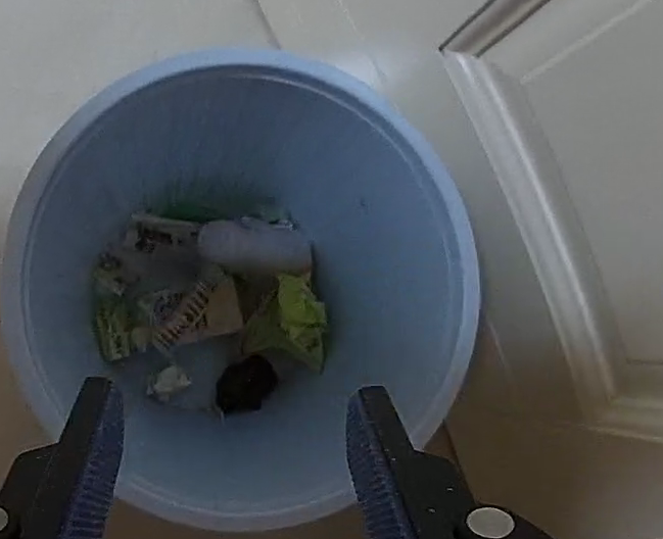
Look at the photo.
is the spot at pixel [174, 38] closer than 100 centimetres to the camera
Yes.
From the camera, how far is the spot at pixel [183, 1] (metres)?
I'd estimate 0.566 metres.
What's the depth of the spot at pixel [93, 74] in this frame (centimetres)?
Estimated at 53.8 centimetres.
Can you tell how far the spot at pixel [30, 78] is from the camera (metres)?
The spot at pixel [30, 78] sits about 0.521 metres away.
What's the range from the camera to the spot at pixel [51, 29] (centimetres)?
About 52.9 centimetres from the camera.
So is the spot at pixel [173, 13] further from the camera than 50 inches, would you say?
No.
